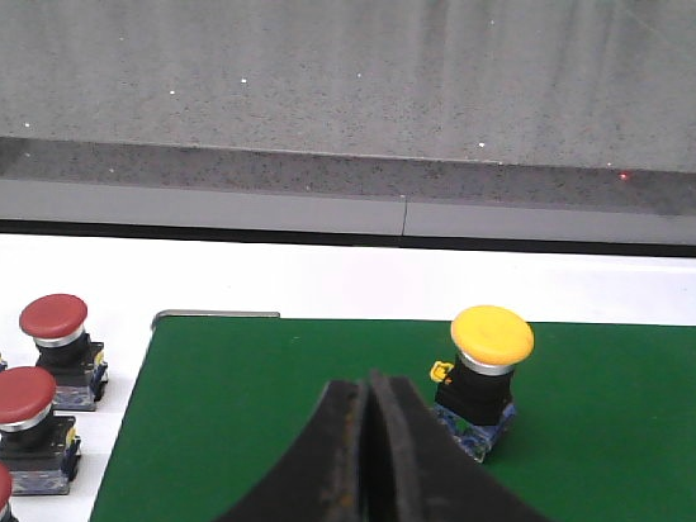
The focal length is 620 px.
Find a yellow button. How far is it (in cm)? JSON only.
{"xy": [491, 335], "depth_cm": 29.0}
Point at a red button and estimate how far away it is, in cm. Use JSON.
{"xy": [14, 395], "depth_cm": 33.1}
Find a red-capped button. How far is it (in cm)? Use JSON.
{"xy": [51, 317], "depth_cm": 38.0}
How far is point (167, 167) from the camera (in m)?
0.537
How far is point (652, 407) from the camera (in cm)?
36.0
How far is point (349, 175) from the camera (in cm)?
54.4
